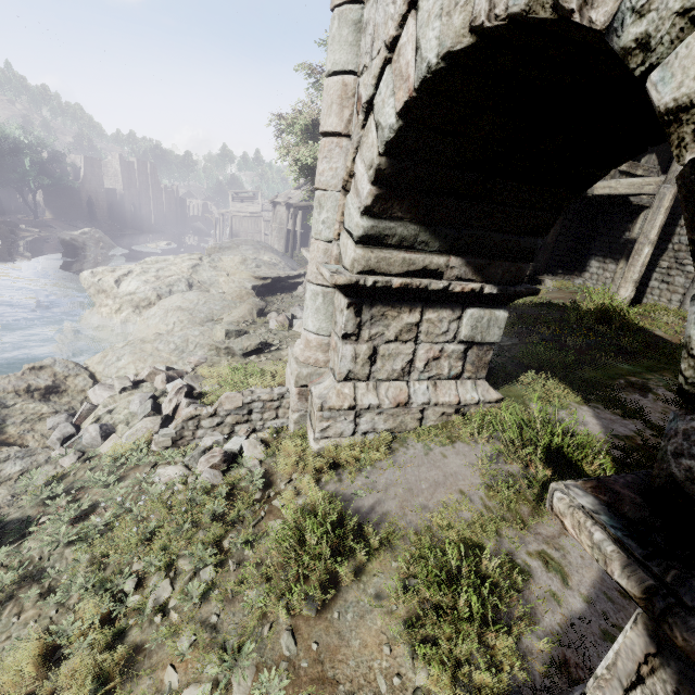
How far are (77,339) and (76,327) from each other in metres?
0.89

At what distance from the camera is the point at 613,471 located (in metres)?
3.97

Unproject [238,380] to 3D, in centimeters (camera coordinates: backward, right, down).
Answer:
(-704, -221, 67)

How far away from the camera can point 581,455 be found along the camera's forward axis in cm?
410

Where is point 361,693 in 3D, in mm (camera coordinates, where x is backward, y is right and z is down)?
(-2516, 98, 2504)

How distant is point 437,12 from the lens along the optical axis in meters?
2.30

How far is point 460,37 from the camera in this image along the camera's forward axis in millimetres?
2066

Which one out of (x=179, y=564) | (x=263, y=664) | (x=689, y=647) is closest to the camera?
(x=689, y=647)

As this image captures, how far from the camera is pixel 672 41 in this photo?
104cm

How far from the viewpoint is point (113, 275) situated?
49.5 ft

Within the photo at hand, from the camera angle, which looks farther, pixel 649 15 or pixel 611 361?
pixel 611 361

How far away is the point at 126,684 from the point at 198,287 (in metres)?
16.0

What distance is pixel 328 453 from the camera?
4.95m

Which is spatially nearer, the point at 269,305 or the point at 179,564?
the point at 179,564

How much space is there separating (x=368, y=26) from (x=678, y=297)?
12.3m

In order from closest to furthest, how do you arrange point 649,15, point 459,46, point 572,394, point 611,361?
point 649,15
point 459,46
point 572,394
point 611,361

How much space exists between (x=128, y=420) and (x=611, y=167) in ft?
27.7

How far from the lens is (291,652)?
2803mm

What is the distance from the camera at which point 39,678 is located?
2.97 meters

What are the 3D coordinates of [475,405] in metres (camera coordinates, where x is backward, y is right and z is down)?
(-5.39, 1.98, 0.90)

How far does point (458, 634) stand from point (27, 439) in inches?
315

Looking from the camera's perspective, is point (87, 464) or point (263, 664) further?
point (87, 464)

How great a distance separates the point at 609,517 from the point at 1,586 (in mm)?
5693
